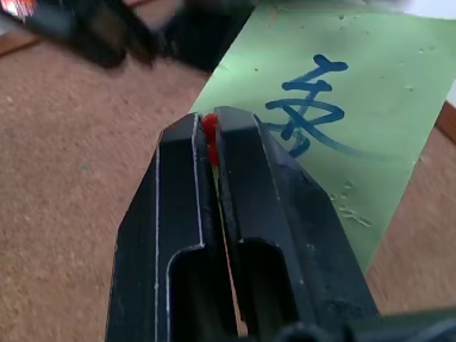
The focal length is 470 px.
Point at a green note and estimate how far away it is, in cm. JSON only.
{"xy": [348, 81], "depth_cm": 10.9}
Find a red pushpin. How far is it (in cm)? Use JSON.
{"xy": [211, 122], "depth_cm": 10.6}
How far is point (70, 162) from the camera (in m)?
0.25
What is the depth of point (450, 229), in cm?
22.5
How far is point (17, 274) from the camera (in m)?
0.21
